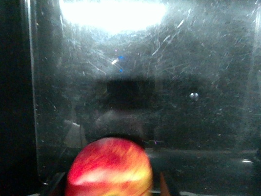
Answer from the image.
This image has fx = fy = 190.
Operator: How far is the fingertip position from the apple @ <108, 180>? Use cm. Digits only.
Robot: 3
